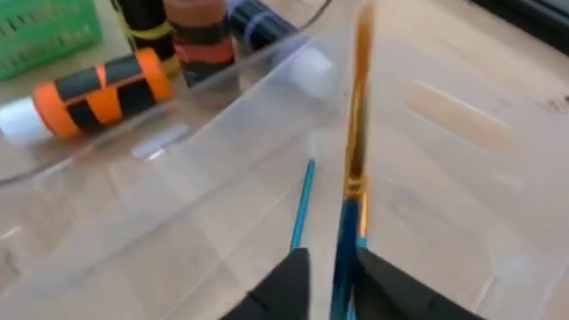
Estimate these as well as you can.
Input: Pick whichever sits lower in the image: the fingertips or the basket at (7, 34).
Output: the fingertips
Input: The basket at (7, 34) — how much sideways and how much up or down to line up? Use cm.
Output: left 20.7 / up 7.1
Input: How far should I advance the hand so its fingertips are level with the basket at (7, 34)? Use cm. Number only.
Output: 18.3
